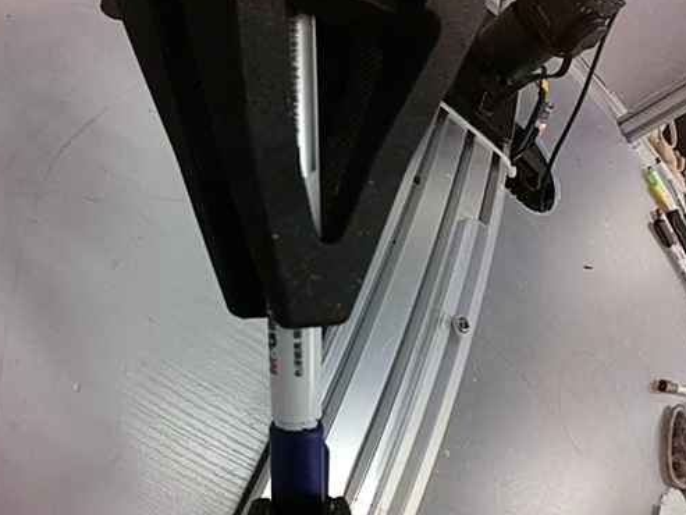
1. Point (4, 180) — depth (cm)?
19.2
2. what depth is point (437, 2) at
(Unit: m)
0.083
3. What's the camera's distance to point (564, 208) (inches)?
16.1
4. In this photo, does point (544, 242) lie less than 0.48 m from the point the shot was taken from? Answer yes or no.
yes
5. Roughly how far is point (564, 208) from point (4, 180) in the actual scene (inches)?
17.0
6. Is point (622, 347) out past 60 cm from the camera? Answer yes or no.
no
